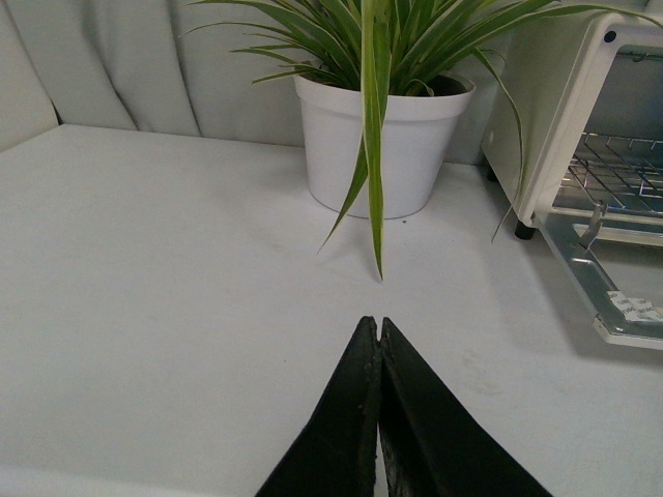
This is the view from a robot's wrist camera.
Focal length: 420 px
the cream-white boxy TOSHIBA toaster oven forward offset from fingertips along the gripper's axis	0.254 m.
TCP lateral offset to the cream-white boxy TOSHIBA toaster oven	0.180 m right.
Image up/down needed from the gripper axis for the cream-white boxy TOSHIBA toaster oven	Up.
